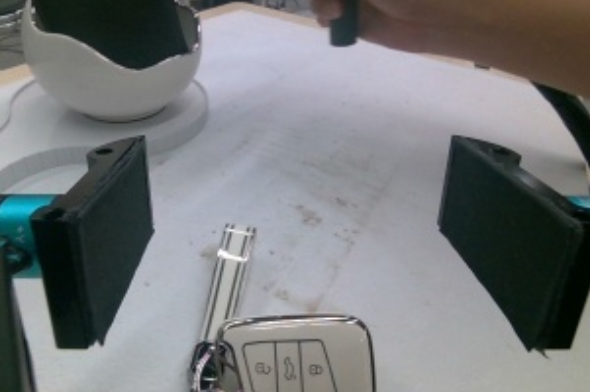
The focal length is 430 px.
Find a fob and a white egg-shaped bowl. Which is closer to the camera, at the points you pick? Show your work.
Fob: at (285, 353), depth ≈ 17.4 cm
White egg-shaped bowl: at (106, 91), depth ≈ 29.9 cm
Comparison: 17.4 < 29.9
Closer: fob
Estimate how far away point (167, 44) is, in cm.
34.5
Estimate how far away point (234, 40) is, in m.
0.573
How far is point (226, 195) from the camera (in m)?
0.297
